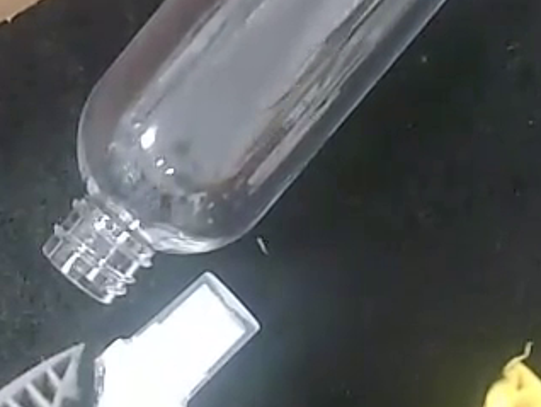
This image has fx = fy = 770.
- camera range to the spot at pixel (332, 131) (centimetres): 17.8
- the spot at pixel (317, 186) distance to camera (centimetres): 18.3
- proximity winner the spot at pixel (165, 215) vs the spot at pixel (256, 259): spot at pixel (165, 215)
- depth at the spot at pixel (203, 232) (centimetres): 15.8
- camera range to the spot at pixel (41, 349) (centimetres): 17.4
